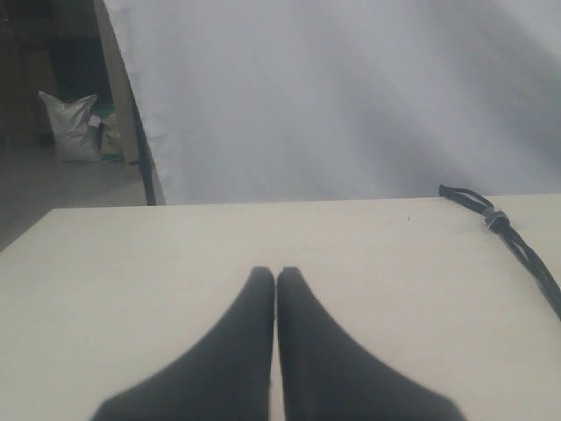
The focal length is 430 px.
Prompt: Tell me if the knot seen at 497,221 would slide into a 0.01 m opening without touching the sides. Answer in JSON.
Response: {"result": false}

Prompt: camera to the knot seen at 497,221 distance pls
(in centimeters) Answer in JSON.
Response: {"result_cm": 59.4}

